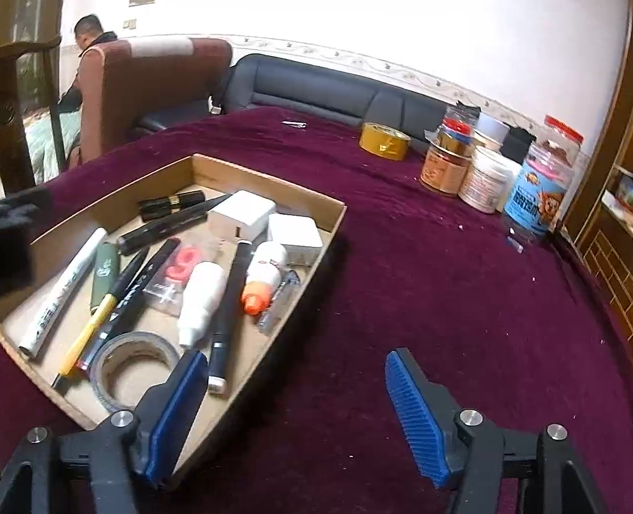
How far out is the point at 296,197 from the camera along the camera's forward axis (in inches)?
13.32

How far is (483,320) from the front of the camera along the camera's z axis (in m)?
0.290

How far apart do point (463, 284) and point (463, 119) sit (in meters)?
0.330

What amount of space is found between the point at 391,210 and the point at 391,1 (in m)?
1.586

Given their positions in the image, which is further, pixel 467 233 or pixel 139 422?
pixel 467 233

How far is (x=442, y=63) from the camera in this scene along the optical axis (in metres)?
1.391

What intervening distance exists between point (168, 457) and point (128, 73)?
1.494 meters

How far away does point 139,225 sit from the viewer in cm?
28.3

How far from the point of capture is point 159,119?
1.232m

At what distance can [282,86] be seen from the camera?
1492mm

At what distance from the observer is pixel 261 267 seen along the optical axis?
0.779 ft

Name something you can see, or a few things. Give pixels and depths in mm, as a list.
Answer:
- maroon tablecloth (442, 292): 311 mm

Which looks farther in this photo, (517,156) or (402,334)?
(517,156)

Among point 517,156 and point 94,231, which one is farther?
point 517,156

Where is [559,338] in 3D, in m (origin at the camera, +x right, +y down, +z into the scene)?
(0.298, 0.094, 0.296)

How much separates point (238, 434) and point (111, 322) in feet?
0.353

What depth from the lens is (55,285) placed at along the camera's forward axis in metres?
0.181

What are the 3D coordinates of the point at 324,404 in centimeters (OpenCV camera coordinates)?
(0.6, 9.3, 18.8)
